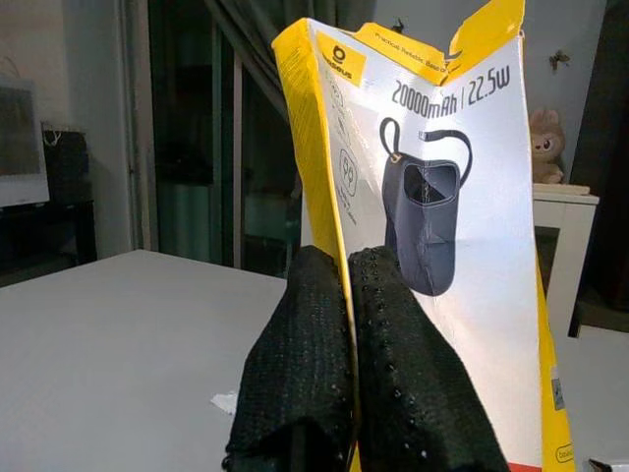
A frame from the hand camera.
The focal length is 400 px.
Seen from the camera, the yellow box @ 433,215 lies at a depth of 145mm.
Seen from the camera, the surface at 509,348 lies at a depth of 126mm.
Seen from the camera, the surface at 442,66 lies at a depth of 157mm.
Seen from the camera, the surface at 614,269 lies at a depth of 861mm.
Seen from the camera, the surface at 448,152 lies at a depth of 147mm.
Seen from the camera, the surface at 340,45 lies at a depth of 138mm.
